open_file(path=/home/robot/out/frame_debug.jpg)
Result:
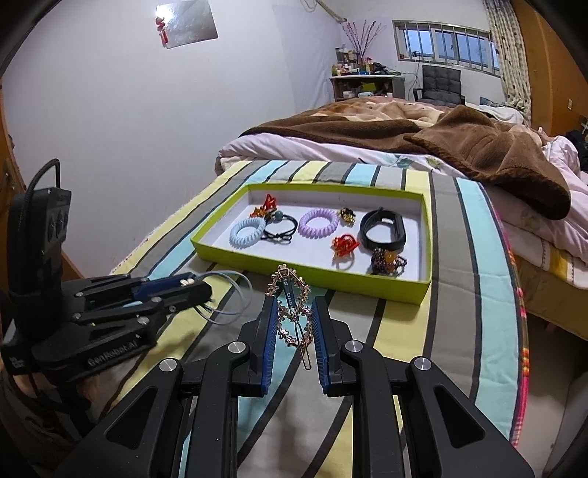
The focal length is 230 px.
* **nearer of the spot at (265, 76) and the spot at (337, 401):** spot at (337, 401)
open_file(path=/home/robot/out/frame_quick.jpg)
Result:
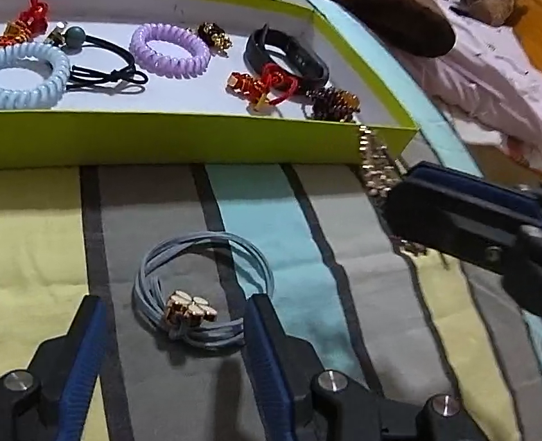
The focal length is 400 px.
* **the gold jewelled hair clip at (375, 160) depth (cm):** 13
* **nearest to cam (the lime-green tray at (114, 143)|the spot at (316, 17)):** lime-green tray at (114, 143)
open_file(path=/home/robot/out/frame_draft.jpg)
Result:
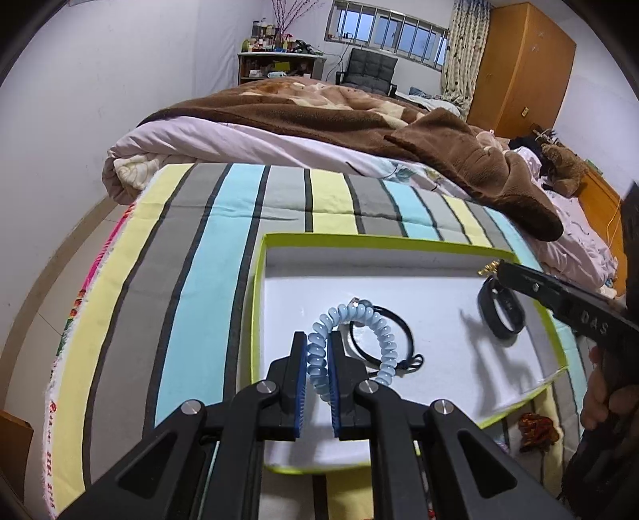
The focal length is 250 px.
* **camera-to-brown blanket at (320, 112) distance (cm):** 55
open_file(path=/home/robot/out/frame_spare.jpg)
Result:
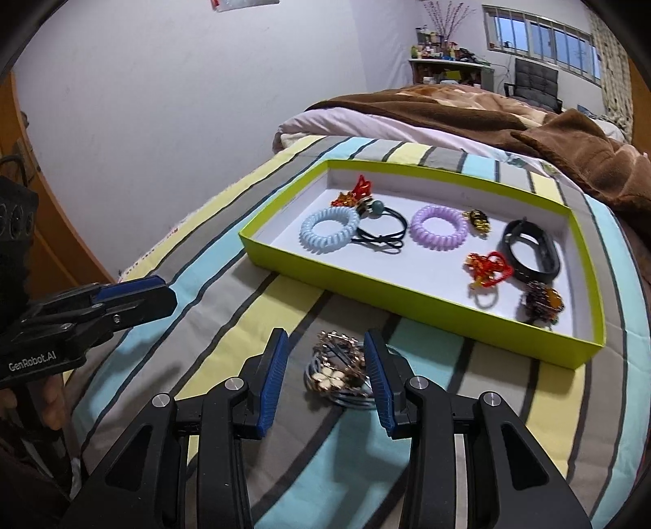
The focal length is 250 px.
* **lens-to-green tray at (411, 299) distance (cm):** 13
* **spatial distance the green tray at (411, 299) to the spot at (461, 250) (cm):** 8
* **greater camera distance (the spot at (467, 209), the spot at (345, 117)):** spot at (345, 117)
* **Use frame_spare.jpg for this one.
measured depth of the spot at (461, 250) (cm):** 18
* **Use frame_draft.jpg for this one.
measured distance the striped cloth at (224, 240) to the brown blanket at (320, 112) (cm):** 54
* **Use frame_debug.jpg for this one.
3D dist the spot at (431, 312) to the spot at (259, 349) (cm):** 17
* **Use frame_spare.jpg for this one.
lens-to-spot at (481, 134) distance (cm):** 48
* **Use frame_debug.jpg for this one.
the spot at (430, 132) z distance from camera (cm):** 53
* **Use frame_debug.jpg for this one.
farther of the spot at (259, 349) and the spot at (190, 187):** spot at (190, 187)
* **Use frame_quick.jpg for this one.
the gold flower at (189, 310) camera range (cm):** 13
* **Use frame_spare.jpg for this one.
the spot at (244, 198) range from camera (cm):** 32
